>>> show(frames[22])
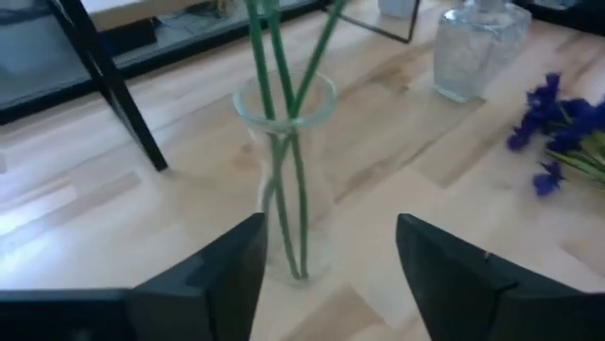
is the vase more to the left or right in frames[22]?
Right.
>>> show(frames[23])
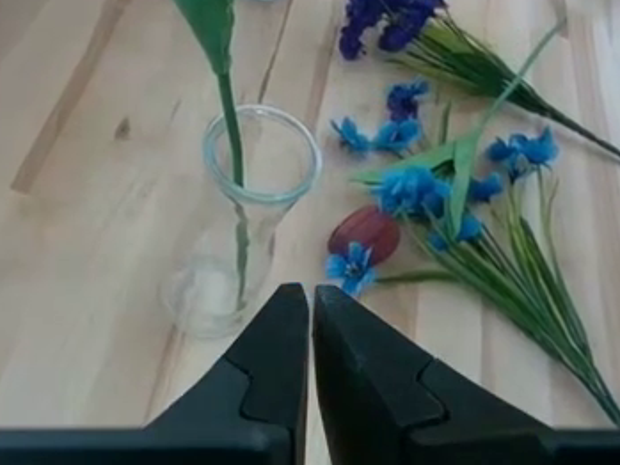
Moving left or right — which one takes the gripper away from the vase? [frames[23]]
Right.
